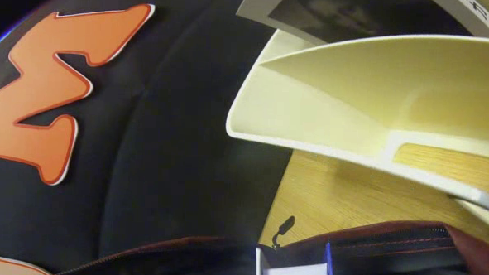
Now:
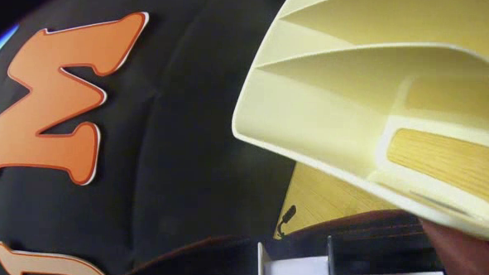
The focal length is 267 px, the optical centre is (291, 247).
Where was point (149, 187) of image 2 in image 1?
[122, 195]
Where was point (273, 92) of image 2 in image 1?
[275, 90]
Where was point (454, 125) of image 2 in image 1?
[465, 139]
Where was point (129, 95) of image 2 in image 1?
[115, 90]
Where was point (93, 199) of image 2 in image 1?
[63, 203]
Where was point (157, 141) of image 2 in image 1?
[136, 143]
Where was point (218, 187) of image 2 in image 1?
[196, 200]
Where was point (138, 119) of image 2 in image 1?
[120, 117]
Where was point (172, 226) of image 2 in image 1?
[143, 240]
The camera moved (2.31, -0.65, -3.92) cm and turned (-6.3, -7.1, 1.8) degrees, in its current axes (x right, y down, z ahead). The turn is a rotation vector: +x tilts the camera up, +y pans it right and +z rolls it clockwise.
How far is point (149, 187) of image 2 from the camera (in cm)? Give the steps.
Same point in image 1: (122, 195)
Lens distortion: too large to triangulate
Depth ≈ 40.9 cm
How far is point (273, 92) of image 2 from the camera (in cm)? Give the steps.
Same point in image 1: (275, 90)
Lens distortion: too large to triangulate
Depth ≈ 22.8 cm
